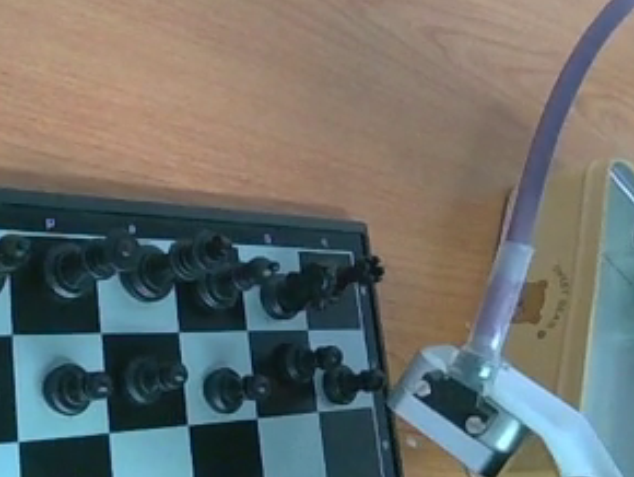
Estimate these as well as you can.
For this photo, is pixel (182, 390) or pixel (436, 138) closer to the camera? Pixel (182, 390)
For this photo, is pixel (613, 103) or pixel (576, 322) closer to the camera? Pixel (576, 322)
Tell me if pixel (130, 394) is nearer to the camera than 14 cm. No
Please report the distance between the lens and pixel (228, 300). 30.2 cm
Range to pixel (335, 429)? 33.8 cm
What's the as-the-crow-flies distance from pixel (613, 103) to pixel (182, 390)? 43.9 cm
